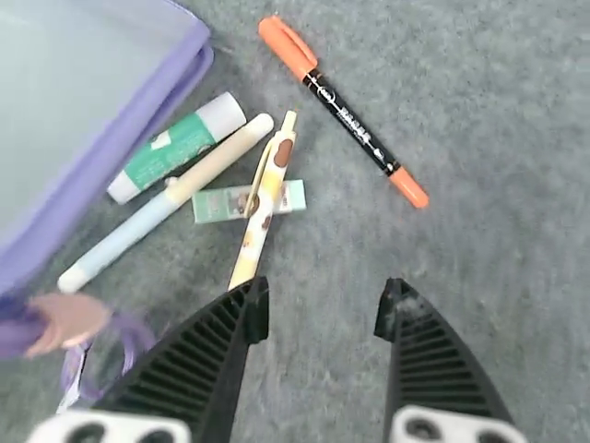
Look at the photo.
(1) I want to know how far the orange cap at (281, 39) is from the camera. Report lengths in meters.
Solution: 0.235 m.
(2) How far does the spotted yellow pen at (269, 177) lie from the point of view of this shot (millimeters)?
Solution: 209 mm.
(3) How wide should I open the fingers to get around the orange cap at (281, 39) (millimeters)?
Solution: 16 mm.
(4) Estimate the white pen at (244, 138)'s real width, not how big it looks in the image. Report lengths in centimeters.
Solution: 1.2 cm.
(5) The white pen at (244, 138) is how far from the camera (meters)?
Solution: 0.228 m.
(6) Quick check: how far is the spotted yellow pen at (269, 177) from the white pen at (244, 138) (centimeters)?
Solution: 3.4 cm.
